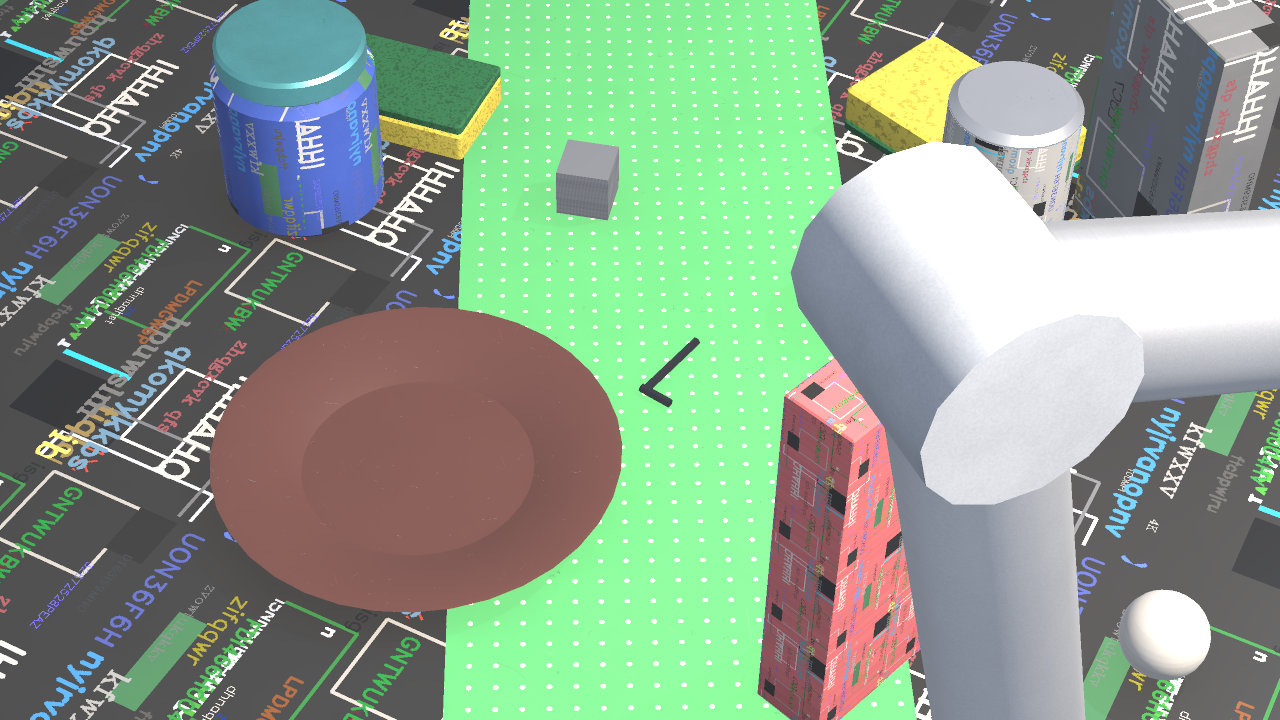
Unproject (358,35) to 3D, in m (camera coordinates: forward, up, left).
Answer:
(1.161, 0.166, 0.144)

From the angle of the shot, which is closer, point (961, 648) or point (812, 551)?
point (961, 648)

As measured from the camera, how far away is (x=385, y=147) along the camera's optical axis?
126.0 centimetres

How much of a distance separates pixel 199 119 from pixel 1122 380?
0.805 m

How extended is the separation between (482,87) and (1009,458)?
28.70 inches

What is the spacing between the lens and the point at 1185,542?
106.9 cm

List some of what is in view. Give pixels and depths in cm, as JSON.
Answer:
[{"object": "ball", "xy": [1164, 635], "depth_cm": 98.6}, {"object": "block", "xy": [587, 179], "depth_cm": 120.2}]

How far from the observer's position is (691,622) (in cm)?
103.0

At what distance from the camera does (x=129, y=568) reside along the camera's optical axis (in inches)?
41.22

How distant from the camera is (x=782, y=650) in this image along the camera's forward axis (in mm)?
966

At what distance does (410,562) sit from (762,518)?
0.167 meters

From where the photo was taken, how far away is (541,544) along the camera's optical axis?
104.4 centimetres

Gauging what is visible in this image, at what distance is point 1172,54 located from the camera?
1.101m

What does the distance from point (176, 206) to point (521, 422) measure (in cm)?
25.0

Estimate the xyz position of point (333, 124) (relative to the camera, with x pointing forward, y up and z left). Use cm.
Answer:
(115.4, 12.0, 15.6)

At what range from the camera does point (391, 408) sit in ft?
3.656

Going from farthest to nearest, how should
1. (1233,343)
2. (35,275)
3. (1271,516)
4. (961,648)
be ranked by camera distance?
(35,275), (1271,516), (961,648), (1233,343)

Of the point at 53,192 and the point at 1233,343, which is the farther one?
the point at 53,192
